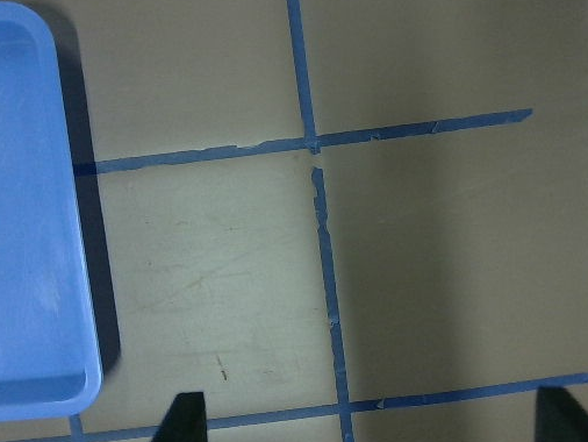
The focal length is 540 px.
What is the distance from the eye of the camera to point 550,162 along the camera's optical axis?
0.440m

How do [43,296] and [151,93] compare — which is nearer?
[151,93]

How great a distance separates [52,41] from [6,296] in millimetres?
218

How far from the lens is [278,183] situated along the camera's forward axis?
1.487 feet

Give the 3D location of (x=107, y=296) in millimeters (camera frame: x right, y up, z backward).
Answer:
(-160, -64, -476)

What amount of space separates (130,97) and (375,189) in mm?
216

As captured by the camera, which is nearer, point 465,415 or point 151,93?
point 151,93

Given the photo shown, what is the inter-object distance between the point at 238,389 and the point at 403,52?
323 millimetres

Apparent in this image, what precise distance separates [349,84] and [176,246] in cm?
20.0

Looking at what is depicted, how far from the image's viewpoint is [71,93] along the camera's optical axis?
0.447 m

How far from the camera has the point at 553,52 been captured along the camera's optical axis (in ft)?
1.394

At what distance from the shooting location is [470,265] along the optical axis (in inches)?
18.04

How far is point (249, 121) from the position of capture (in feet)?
1.462

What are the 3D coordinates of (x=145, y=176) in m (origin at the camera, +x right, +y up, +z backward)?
(-0.123, 0.038, -0.457)

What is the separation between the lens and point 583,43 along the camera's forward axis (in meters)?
0.423

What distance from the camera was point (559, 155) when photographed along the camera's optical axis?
43.9cm

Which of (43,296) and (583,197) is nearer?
(583,197)

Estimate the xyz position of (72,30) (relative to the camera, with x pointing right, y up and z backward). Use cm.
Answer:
(-17.8, 15.3, -43.9)

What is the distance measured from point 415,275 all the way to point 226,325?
0.171 meters

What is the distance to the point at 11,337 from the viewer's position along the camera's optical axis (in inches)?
18.98

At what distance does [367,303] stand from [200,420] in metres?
0.338
